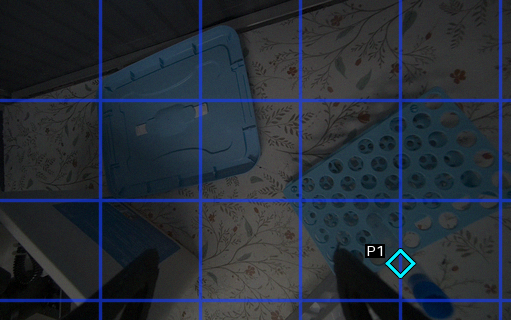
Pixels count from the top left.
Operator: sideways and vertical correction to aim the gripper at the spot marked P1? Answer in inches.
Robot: 4.7 inches right; 1.7 inches down
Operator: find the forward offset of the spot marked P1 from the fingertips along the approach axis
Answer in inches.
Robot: 1.0 inches
